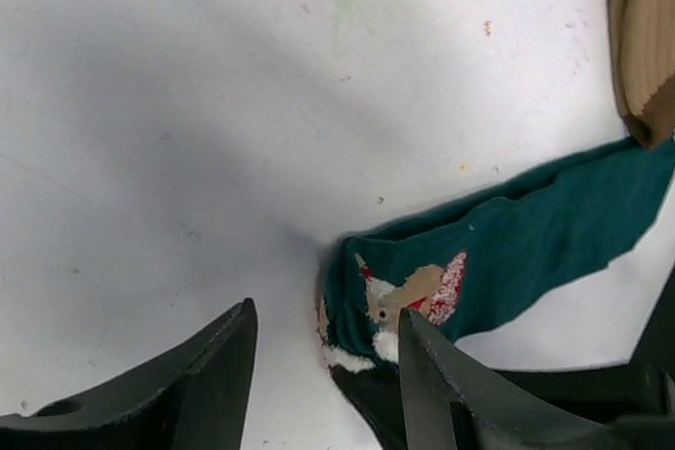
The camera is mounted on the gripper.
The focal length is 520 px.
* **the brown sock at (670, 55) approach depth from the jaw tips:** 15 cm
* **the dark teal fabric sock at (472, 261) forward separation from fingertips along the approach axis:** 7 cm
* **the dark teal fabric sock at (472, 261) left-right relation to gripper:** Right
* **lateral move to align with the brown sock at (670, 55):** 16 cm right
